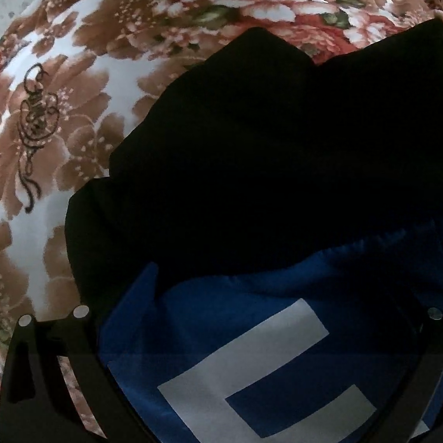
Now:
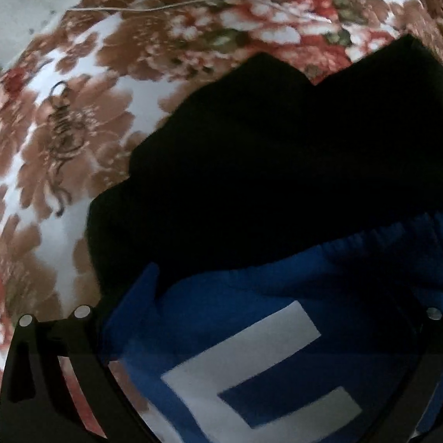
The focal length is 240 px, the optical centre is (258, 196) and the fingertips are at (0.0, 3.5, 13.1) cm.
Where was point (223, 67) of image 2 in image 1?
[210, 43]
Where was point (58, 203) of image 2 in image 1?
[28, 198]
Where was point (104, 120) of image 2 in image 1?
[78, 103]
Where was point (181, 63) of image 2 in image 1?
[164, 40]
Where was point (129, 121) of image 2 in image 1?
[104, 103]
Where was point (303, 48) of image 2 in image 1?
[298, 26]
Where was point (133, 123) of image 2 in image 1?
[108, 105]
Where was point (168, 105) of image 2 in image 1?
[147, 84]
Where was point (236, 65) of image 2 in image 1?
[225, 41]
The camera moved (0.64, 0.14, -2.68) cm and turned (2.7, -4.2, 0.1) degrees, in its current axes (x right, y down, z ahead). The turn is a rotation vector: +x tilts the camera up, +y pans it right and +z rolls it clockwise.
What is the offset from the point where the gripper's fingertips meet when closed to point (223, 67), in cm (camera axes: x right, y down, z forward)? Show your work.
Match in image 1: (210, 43)
Lens distortion: too large to triangulate
Depth ~ 24.3 cm
Right of the camera ~ -4.0 cm
Down from the camera ~ -14.8 cm
Offset = (right, down, depth) - fingertips = (-4.0, -14.8, 24.3) - (0.0, 3.5, 13.1) = (-4.0, -18.3, 11.2) cm
Would the fingertips close on that exact spot? no
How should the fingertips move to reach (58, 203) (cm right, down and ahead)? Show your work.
Match in image 1: (28, 198)
Lens distortion: too large to triangulate
Depth ~ 19.2 cm
Right of the camera ~ -21.6 cm
Down from the camera ~ 0.8 cm
Offset = (right, down, depth) - fingertips = (-21.6, 0.8, 19.2) - (0.0, 3.5, 13.1) = (-21.6, -2.7, 6.1) cm
Would the fingertips close on that exact spot? no
